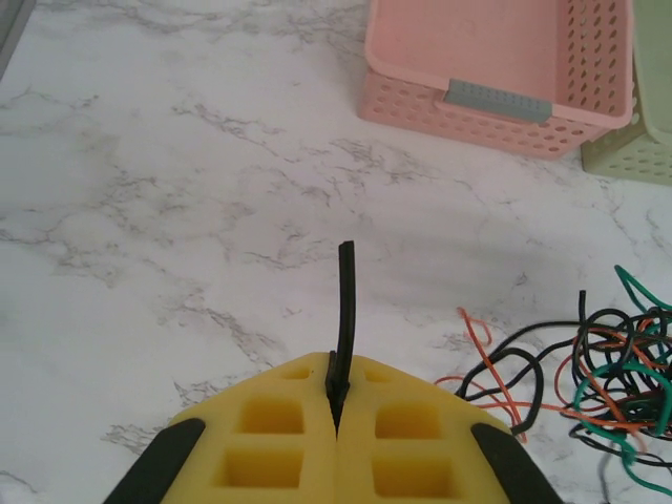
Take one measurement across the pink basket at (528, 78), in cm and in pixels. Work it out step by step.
Real size ≈ 20.7 cm
Edges: (366, 79), (631, 79)
Size in the image = 631 − 366 = 265 px
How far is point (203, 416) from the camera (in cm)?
6.6
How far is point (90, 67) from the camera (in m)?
0.353
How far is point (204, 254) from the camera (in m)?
0.322
